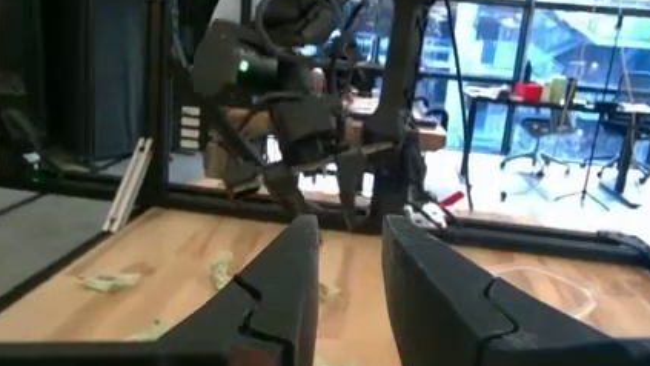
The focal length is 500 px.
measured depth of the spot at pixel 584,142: 4.36 metres
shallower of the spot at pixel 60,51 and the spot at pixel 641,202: the spot at pixel 60,51
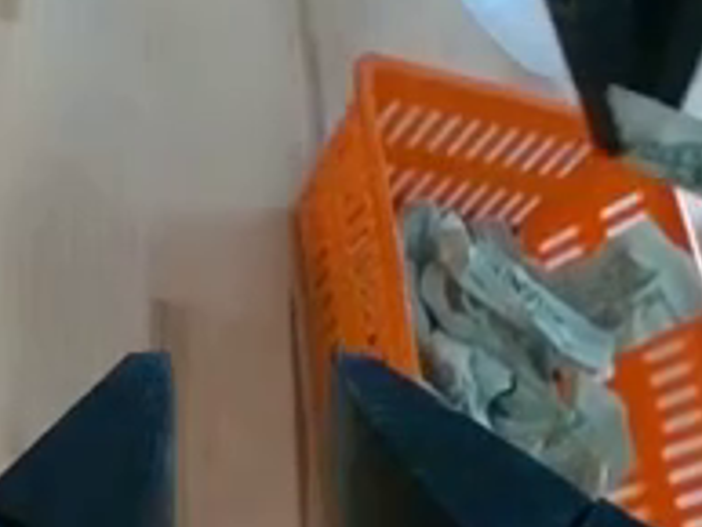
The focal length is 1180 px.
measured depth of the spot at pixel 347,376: 0.10 metres
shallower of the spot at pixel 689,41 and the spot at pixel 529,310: the spot at pixel 689,41
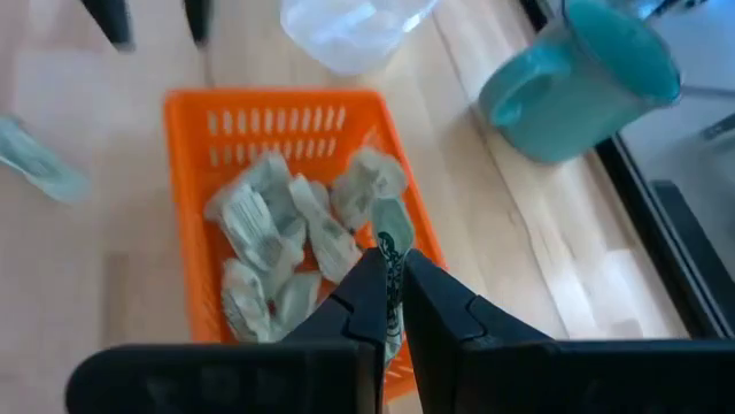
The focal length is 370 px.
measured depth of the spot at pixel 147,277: 0.18 metres
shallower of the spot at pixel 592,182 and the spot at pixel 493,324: the spot at pixel 493,324
